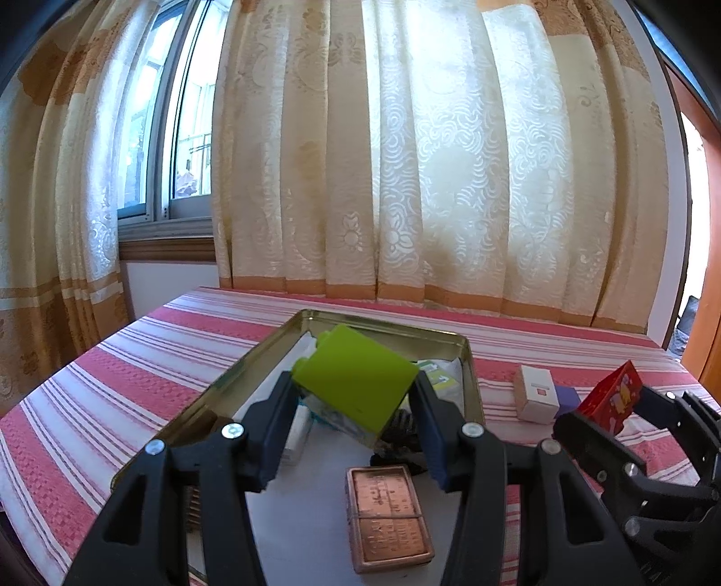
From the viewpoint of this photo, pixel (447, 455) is 6.9 centimetres away.
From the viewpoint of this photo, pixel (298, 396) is 10.7 centimetres away.
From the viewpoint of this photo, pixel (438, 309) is 51.2 centimetres away.
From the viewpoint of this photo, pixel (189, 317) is 40.5 centimetres away.
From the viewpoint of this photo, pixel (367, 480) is 14.9 centimetres away.
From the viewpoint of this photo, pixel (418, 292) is 49.4 centimetres away.
